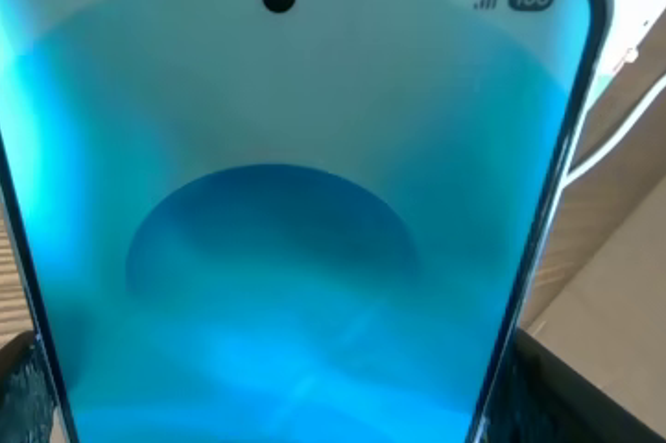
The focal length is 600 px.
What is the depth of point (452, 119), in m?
0.069
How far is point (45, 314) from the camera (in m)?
0.082
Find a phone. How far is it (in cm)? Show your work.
Pixel: (279, 104)
Endpoints: (4, 206), (552, 206)
Size in pixels = 552 - 4 = 548 px
True size: about 6.8 cm
Distance = focal length * true size / size in pixels = 600 * 6.8 / 548 = 7.4 cm
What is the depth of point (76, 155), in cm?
7.1
